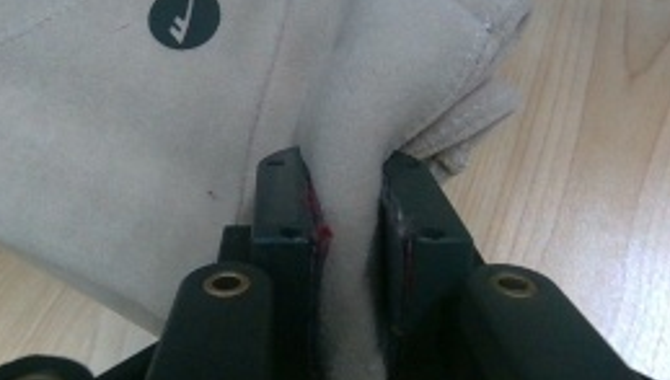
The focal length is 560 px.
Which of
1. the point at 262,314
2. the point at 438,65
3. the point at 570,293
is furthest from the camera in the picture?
the point at 570,293

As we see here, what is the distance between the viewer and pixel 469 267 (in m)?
0.078

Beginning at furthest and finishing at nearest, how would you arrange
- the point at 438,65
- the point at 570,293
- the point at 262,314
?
the point at 570,293 → the point at 438,65 → the point at 262,314

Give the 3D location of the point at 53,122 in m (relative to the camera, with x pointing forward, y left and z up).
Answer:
(0.122, 0.064, 0.015)

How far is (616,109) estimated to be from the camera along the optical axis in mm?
180

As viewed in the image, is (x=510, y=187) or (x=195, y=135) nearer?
(x=195, y=135)

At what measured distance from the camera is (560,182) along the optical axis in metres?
0.174

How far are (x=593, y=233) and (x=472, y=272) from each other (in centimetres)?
10.6

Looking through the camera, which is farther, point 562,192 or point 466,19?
point 562,192

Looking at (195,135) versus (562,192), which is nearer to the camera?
(195,135)

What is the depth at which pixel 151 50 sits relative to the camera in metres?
0.125

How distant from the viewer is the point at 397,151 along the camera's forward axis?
4.35 inches

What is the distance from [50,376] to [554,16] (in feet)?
0.615

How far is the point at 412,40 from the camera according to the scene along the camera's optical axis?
111 millimetres

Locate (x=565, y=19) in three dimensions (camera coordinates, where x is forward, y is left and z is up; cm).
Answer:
(19.2, -7.6, 5.7)

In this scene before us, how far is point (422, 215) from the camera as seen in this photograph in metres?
0.083

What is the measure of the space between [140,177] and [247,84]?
30 mm

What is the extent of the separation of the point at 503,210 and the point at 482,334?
11.1 centimetres

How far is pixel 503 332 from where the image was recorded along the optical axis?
0.213 feet

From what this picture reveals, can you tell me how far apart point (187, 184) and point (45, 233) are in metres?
0.033

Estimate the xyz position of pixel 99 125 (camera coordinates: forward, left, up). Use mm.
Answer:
(120, 52, 14)

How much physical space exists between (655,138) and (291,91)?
0.393 feet

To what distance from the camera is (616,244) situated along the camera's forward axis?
0.546ft
